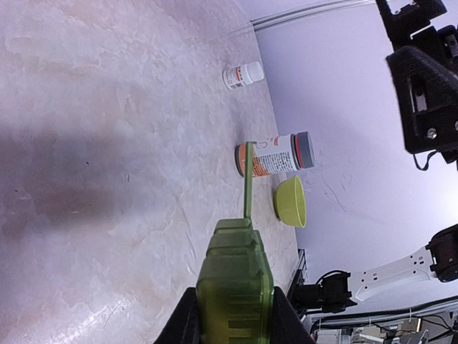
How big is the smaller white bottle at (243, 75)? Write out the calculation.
True size ~ 6.2 cm
Edges: (224, 82), (262, 69)
Size in the image = sqrt((262 - 224)**2 + (82 - 69)**2) = 40 px
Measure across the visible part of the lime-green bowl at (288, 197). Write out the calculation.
True size ~ 9.5 cm
Edges: (290, 178), (290, 225)
Size in the image = 225 - 178 = 47 px
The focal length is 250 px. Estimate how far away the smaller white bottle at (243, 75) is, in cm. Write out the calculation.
Distance = focal length * true size / size in the image = 250 * 6.2 / 40 = 38.8 cm
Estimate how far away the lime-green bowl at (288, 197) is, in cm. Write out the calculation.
Distance = focal length * true size / size in the image = 250 * 9.5 / 47 = 50.5 cm
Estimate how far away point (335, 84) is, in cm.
67.2
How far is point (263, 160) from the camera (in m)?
0.349
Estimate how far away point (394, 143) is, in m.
0.618
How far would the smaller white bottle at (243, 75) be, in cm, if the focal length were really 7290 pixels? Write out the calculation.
Distance = focal length * true size / size in the image = 7290 * 6.2 / 40 = 1130.0 cm
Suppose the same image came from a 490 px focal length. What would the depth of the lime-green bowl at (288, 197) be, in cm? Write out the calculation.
Distance = focal length * true size / size in the image = 490 * 9.5 / 47 = 99.0 cm
